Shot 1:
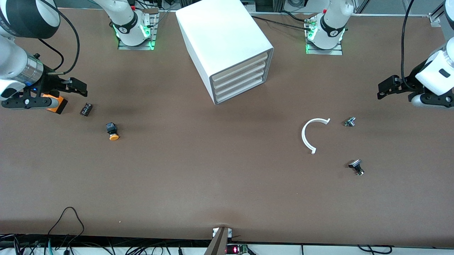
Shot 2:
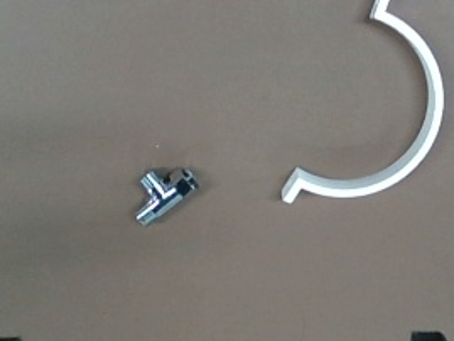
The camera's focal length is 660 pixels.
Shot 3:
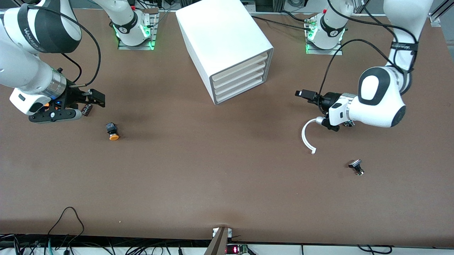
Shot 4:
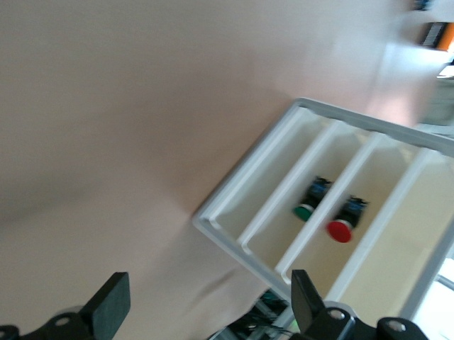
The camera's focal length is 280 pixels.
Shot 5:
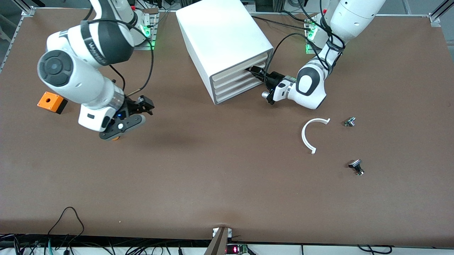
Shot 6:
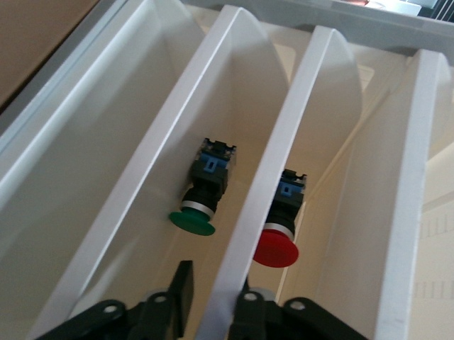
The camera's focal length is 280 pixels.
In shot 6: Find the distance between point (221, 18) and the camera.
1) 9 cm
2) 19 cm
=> 2) 19 cm
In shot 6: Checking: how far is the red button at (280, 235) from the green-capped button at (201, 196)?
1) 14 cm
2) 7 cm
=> 2) 7 cm
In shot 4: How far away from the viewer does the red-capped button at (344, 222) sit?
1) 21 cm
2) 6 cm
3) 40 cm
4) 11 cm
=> 3) 40 cm
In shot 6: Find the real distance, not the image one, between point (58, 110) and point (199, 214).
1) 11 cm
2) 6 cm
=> 1) 11 cm
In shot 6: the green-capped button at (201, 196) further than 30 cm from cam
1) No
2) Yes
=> 1) No
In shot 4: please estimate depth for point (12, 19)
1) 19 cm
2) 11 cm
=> 1) 19 cm
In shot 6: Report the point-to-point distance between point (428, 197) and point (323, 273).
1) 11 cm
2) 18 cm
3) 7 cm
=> 1) 11 cm
